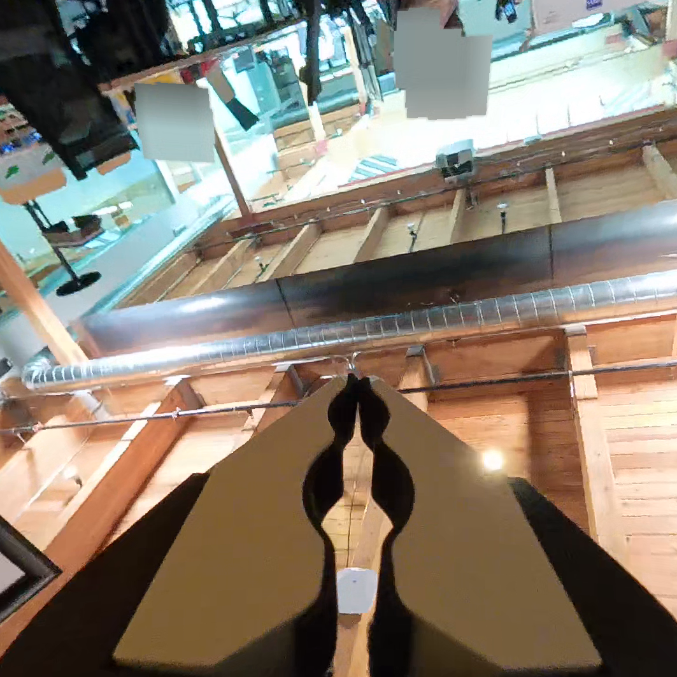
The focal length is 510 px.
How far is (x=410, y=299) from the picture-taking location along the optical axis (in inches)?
174.19

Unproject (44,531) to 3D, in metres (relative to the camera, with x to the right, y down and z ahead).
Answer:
(-2.133, 1.437, 3.605)

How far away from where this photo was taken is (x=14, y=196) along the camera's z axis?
281.2 cm

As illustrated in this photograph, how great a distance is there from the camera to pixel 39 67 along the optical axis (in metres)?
2.02

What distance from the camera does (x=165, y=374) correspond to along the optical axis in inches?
180.64

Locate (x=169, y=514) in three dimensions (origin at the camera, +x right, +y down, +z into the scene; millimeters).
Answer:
(-29, 31, 84)

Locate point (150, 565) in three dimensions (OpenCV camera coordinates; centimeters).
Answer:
(-2.8, 3.5, 7.3)

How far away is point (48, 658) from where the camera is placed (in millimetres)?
59

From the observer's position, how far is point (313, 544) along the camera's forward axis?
76 millimetres

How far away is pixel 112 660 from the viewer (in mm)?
59

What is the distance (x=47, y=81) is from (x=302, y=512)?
7.788 feet

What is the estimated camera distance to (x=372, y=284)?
4434mm

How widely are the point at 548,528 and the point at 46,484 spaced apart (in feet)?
16.40

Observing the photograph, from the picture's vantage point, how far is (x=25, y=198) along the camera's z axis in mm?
2819
